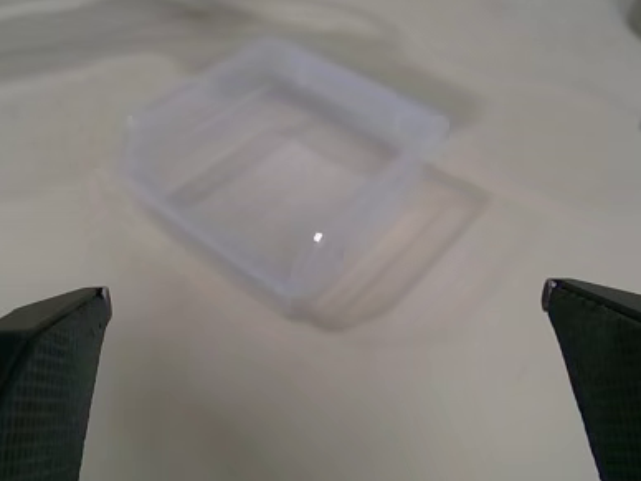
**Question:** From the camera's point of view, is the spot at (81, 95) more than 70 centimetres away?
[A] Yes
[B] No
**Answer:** B

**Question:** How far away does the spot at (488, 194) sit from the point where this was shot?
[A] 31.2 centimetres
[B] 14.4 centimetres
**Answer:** A

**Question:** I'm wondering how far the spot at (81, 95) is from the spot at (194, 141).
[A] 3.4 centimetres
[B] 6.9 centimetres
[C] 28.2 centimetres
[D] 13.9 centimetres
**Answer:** B

